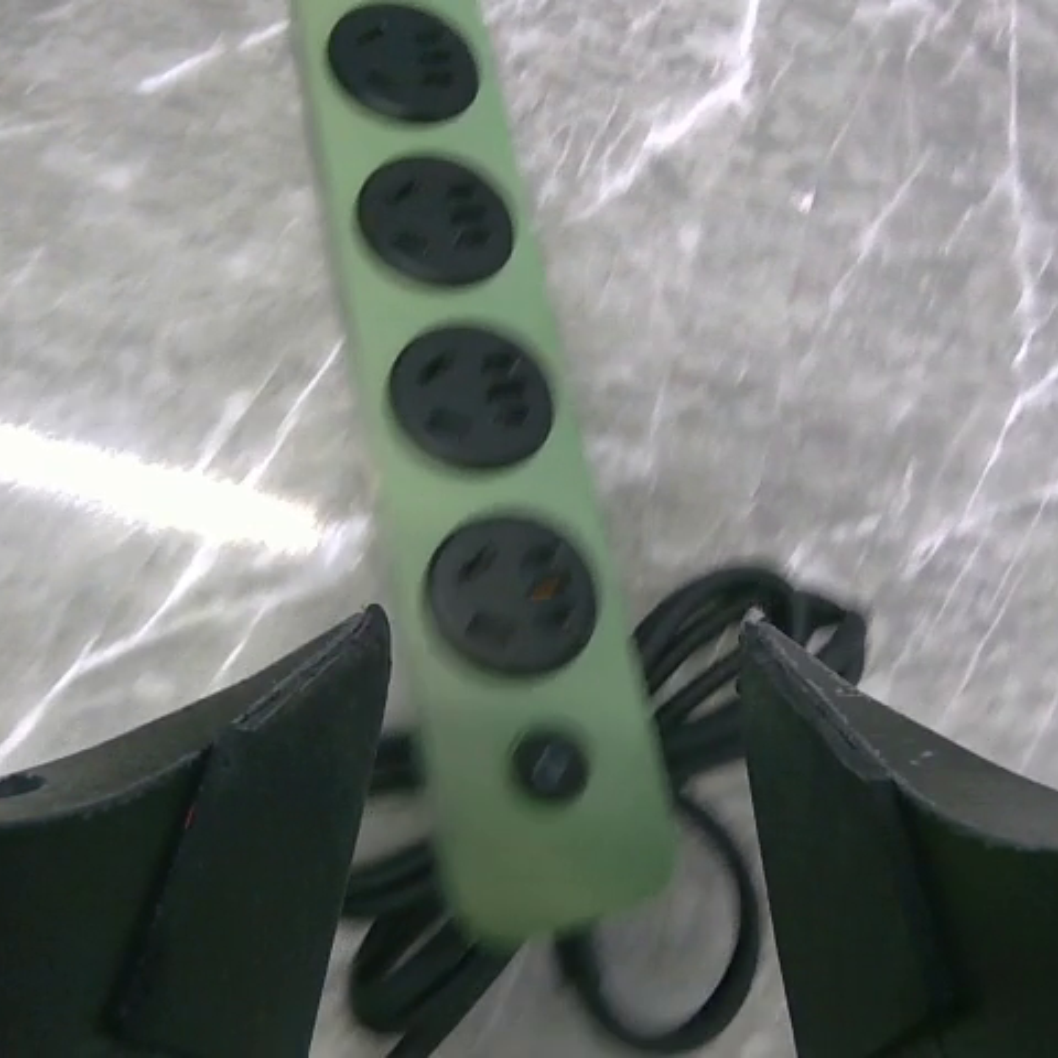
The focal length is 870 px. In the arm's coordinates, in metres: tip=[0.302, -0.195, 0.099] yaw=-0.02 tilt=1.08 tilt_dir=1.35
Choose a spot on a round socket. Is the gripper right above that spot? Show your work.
Round socket: at (514, 605)
Spot straight below the gripper: (526, 641)
Gap right in the image ≈ -0.002 m
Gap up in the image ≈ 0.007 m
Image right, in the arm's axes = (cos(yaw), sin(yaw)) = (cos(-0.02), sin(-0.02)) = (1.000, -0.020)
Image up, in the arm's axes = (-sin(yaw), cos(yaw)) = (0.020, 1.000)
Move = gap right · image right + gap up · image up = -0.002 · (1.000, -0.020) + 0.007 · (0.020, 1.000) = (-0.002, 0.007) m
New position = tip + move = (0.302, -0.195) + (-0.002, 0.007) = (0.300, -0.188) m
Length of the move = √((-0.002)² + 0.007²) = 0.007 m
Lined up (within 0.02 m)? 0.007 < 0.02, so yes
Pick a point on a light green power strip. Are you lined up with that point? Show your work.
Light green power strip: at (534, 865)
Spot straight below the gripper: (526, 641)
Gap right in the image ≈ 0.003 m
Gap up in the image ≈ -0.043 m
Image right, in the arm's axes = (cos(yaw), sin(yaw)) = (cos(-0.02), sin(-0.02)) = (1.000, -0.020)
Image up, in the arm's axes = (-sin(yaw), cos(yaw)) = (0.020, 1.000)
Move = gap right · image right + gap up · image up = 0.003 · (1.000, -0.020) + (-0.043) · (0.020, 1.000) = (0.002, -0.043) m
New position = tip + move = (0.302, -0.195) + (0.002, -0.043) = (0.304, -0.238) m
Length of the move = √(0.002² + (-0.043)²) = 0.043 m
Lined up (within 0.02 m)? 0.043 ≥ 0.02, so no
